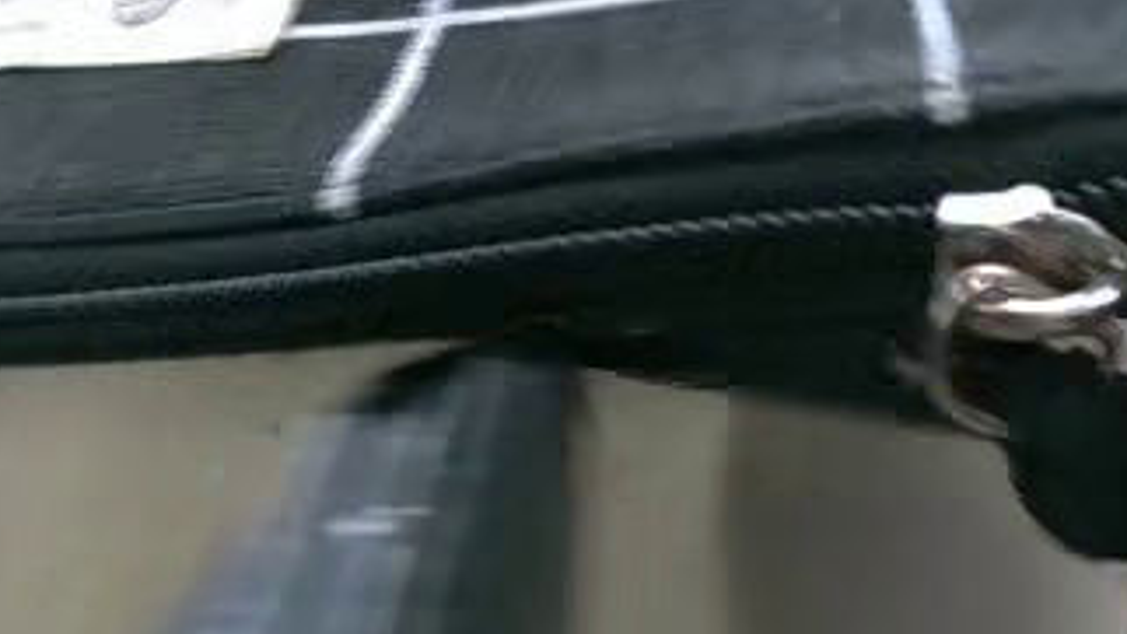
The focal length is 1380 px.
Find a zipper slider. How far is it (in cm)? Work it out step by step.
Position in the image: (1034, 271)
Edges: (929, 302), (1117, 323)
Size in pixels = √((1117 - 929)² + (323 - 302)²) = 189 px
True size ≈ 1.1 cm
Distance = focal length × true size / size in pixels = 1380 × 1.1 / 189 = 8.0 cm
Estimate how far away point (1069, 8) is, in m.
0.09
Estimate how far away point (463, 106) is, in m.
0.10
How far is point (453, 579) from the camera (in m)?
0.07
